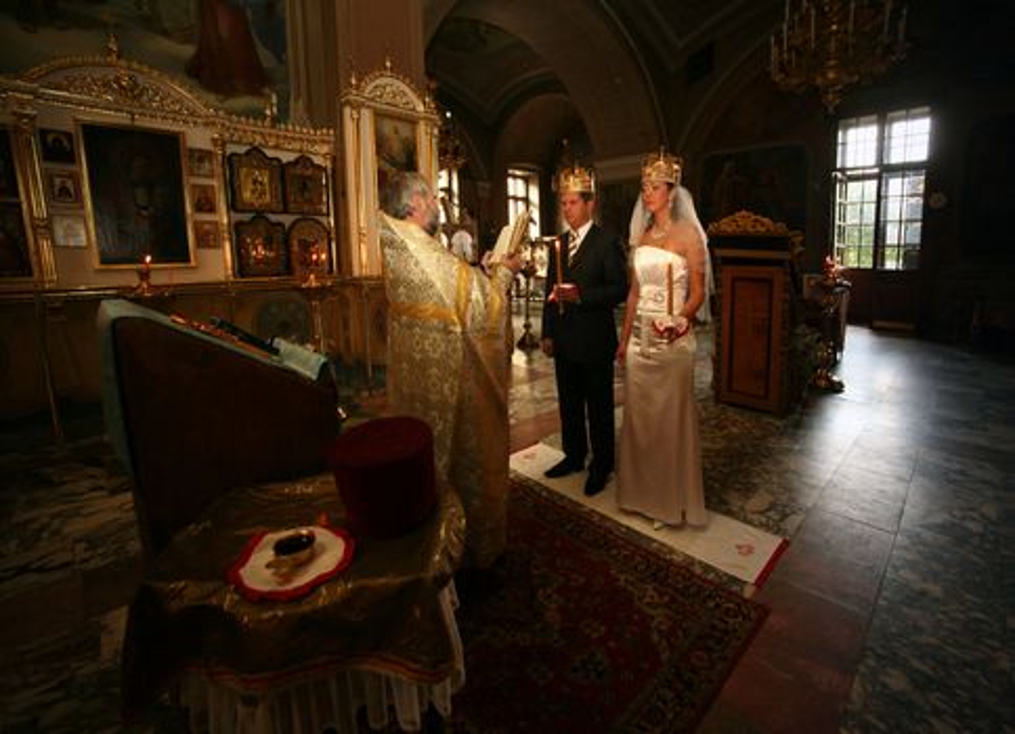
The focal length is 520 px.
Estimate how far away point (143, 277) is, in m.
4.77
